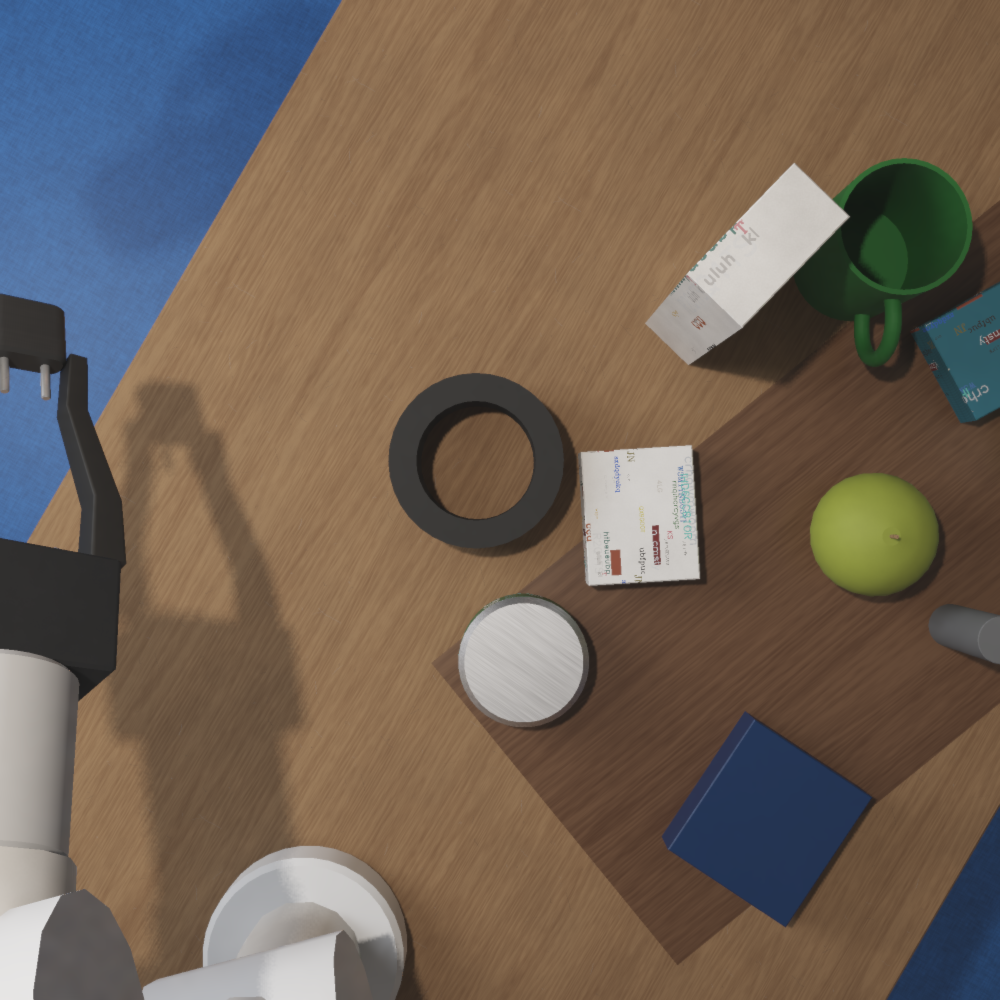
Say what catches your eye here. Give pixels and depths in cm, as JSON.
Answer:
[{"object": "box", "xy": [747, 265], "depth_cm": 63.7}]

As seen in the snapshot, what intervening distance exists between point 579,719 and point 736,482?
0.19 m

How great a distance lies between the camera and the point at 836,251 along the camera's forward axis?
720 mm

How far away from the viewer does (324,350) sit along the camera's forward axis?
32.35 inches

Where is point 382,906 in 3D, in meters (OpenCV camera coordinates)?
(-0.076, 0.263, 0.789)

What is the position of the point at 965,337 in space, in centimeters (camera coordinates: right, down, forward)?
(30.3, -10.6, 79.2)

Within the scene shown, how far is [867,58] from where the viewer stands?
821 mm

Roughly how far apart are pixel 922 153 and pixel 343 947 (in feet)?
2.05

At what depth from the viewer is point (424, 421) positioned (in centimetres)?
77.4

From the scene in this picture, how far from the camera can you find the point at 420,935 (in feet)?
2.70

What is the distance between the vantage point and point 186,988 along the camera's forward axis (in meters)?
0.65

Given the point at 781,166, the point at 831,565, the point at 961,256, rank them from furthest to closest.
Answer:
the point at 781,166
the point at 831,565
the point at 961,256

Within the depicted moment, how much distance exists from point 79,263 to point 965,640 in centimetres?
130.1

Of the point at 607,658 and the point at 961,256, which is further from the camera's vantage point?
the point at 607,658

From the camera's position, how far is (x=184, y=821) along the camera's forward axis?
0.82 meters

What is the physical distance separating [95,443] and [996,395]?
1.837ft

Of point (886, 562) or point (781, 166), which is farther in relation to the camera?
point (781, 166)

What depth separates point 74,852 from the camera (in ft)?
2.70
